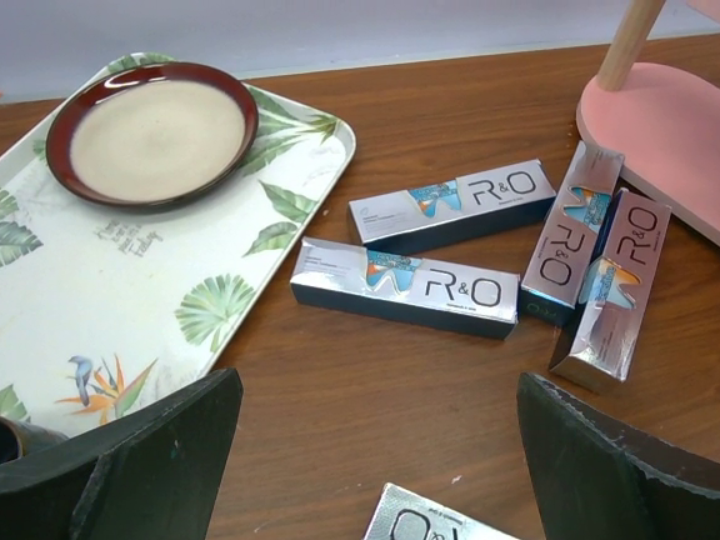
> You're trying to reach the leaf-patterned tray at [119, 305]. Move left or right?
left
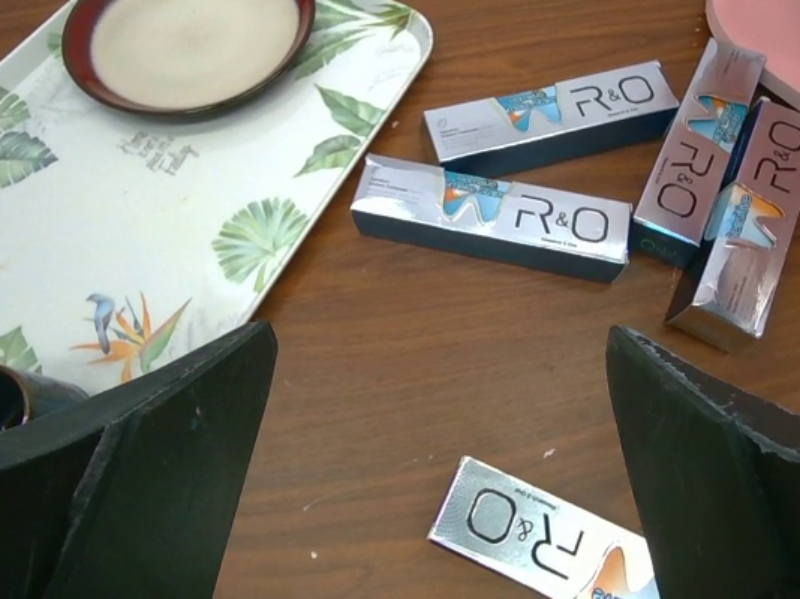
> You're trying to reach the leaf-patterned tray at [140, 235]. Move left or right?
left
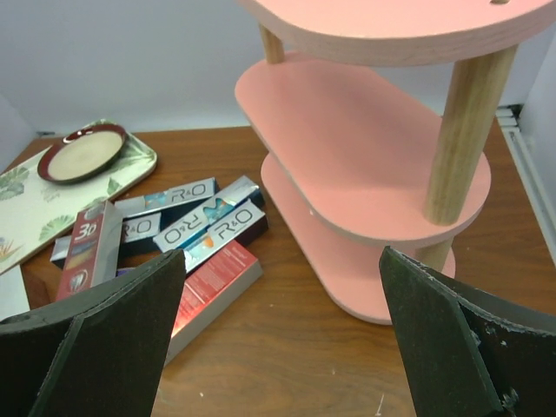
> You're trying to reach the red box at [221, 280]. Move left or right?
left
